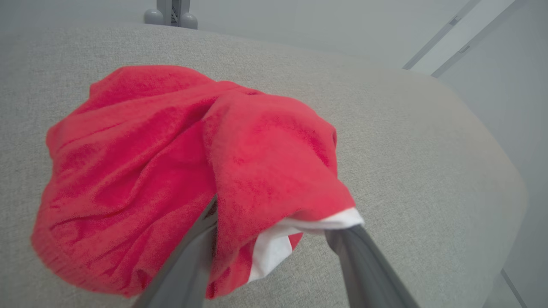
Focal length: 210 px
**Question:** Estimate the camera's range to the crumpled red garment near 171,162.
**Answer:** Approximately 10.8 centimeters

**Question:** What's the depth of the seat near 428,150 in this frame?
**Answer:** Approximately 26.1 centimeters

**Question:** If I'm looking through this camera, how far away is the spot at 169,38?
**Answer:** Approximately 21.8 centimeters

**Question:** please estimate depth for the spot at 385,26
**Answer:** Approximately 68.4 centimeters

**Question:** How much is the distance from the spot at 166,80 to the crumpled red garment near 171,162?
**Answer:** Approximately 5.2 centimeters

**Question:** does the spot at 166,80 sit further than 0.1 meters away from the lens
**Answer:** Yes

